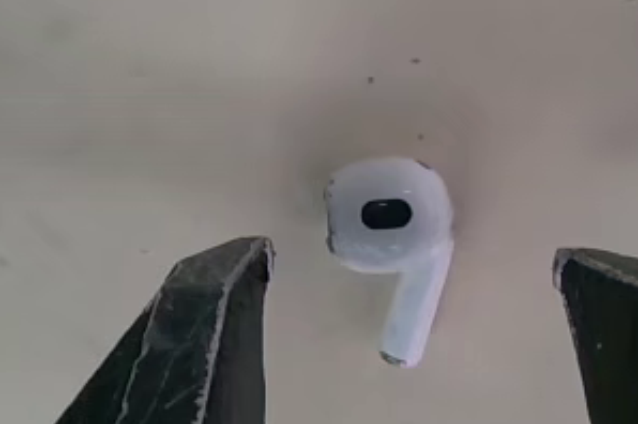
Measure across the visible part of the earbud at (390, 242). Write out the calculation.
Actual size ~ 2.8 cm
Edge pixels: (386, 160), (398, 365)
Apparent size = sqrt((398 - 386)**2 + (365 - 160)**2) = 205 px
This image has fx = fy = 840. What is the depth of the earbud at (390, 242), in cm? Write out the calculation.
Depth = focal length * actual size / apparent size = 840 * 2.8 / 205 = 11.5 cm
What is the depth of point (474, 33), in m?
0.105
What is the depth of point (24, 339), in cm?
11.7
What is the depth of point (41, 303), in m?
0.116
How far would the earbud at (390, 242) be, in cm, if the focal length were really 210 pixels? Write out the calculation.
Depth = focal length * actual size / apparent size = 210 * 2.8 / 205 = 2.9 cm
